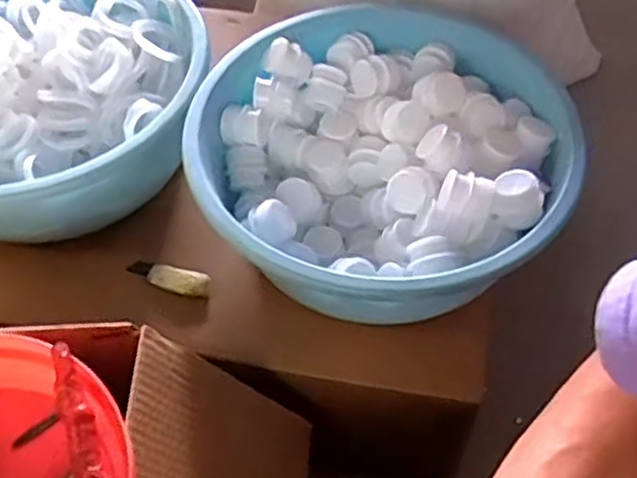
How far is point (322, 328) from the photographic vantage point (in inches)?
28.21

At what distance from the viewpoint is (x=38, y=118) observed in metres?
0.762

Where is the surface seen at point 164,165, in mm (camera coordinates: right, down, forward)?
(-148, -70, 689)

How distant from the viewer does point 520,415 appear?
3.282 feet

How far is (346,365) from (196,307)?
6.41 inches

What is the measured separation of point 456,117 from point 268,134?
20.3 cm

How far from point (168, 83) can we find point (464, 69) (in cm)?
35.7

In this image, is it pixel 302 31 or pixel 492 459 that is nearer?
pixel 302 31

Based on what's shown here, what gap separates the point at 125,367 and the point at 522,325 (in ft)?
2.097

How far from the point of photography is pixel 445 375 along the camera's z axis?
0.693 metres

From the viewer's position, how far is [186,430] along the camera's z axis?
561mm

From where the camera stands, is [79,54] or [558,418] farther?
[79,54]

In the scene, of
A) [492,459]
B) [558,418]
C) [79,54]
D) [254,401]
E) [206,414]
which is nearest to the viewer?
[558,418]

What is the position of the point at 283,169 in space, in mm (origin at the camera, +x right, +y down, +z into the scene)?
(-39, -76, 789)

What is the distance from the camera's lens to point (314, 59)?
0.843 meters

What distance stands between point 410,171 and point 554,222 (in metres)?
0.148

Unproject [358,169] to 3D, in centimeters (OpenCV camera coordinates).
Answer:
(4.3, -7.4, 76.3)

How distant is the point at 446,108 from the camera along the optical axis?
0.761m

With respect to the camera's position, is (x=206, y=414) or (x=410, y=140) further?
(x=410, y=140)

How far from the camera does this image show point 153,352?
558 mm

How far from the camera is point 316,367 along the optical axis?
703 mm

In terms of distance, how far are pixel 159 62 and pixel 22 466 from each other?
18.75 inches

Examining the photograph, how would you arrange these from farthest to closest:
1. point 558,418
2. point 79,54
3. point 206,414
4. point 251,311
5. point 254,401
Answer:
point 79,54 → point 251,311 → point 254,401 → point 206,414 → point 558,418
